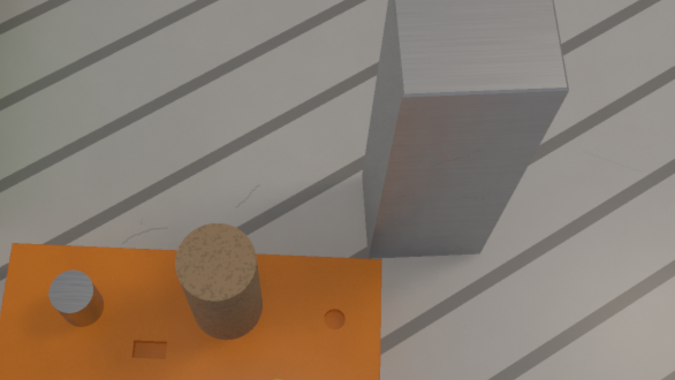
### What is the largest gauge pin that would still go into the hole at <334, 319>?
0.01 meters

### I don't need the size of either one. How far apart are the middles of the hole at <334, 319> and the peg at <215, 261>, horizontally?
0.05 meters

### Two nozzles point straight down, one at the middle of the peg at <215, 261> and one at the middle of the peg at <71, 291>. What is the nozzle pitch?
0.06 meters

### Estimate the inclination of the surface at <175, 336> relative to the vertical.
90 deg

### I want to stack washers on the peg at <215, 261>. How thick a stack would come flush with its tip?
0.06 meters

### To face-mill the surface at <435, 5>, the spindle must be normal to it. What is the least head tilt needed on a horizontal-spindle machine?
90 deg

